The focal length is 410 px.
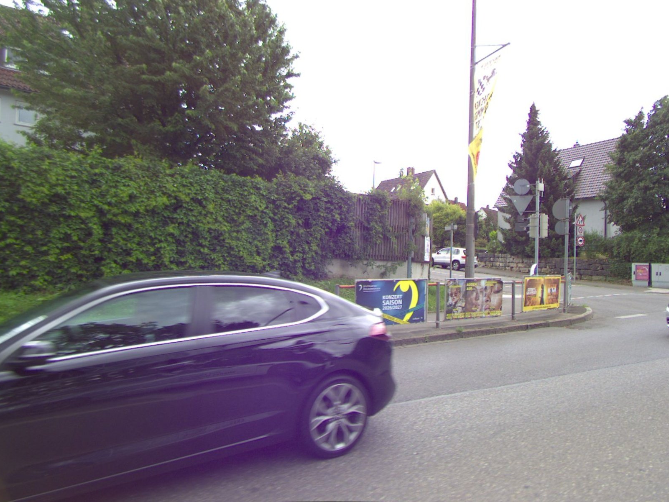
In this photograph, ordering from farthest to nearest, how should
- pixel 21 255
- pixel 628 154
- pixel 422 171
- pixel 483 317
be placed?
pixel 422 171
pixel 628 154
pixel 483 317
pixel 21 255

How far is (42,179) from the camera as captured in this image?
27.5ft

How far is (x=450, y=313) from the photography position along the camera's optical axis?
9.26 m

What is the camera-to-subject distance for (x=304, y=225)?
12.4 metres

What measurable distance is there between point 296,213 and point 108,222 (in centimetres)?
482

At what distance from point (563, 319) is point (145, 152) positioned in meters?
11.9

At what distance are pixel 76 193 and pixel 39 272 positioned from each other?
1.72 meters

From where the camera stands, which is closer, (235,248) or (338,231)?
(235,248)

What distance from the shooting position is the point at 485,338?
322 inches

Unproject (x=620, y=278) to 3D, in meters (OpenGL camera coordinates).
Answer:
(18.33, -1.71, -26.44)

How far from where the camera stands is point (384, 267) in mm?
13561

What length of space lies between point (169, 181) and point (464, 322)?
766cm

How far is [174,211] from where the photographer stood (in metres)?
9.90

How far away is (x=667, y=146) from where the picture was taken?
1032 inches

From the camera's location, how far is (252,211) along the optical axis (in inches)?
435

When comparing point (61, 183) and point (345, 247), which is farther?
point (345, 247)

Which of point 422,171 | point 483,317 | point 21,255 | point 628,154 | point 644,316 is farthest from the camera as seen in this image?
point 422,171

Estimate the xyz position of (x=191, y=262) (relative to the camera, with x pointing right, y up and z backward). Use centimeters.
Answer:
(-349, -27, -1001)

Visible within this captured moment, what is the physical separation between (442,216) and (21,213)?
3487cm

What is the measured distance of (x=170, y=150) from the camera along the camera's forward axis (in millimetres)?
12309

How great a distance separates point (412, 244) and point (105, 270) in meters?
9.50

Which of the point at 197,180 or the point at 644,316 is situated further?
the point at 644,316

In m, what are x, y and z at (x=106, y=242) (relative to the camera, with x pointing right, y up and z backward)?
(-5.12, 0.19, -9.23)
